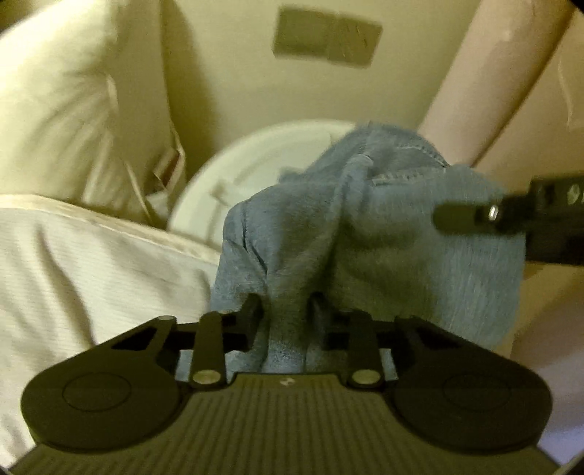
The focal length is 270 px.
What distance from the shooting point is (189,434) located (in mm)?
39

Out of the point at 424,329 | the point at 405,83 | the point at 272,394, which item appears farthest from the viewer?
the point at 405,83

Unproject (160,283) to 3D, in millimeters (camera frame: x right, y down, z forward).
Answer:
(-106, 39, 200)

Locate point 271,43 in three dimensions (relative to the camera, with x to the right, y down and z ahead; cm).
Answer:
(-3.0, -28.6, 33.3)

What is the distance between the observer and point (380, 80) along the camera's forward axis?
421 mm

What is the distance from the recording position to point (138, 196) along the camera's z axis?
311mm

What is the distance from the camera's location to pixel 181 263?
0.221 meters

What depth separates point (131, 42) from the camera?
203 mm

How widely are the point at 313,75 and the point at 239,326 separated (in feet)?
1.406

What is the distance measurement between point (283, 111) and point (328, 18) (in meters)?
0.188

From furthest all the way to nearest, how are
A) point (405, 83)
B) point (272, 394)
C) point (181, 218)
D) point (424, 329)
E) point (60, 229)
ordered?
point (405, 83) → point (181, 218) → point (60, 229) → point (424, 329) → point (272, 394)

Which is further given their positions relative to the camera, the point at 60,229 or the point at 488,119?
the point at 488,119

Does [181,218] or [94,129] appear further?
[181,218]

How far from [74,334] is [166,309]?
8.7cm

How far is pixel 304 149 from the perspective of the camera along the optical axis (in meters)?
0.383

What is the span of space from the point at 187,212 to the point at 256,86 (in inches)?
9.78

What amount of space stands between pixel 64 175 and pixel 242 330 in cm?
25.7

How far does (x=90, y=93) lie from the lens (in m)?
0.183

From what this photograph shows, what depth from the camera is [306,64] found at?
377mm

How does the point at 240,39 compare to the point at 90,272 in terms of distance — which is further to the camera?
the point at 240,39

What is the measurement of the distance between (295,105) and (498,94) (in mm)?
339

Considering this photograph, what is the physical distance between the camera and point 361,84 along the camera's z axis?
425 millimetres

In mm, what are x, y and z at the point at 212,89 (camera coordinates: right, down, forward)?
(-125, -233, 380)
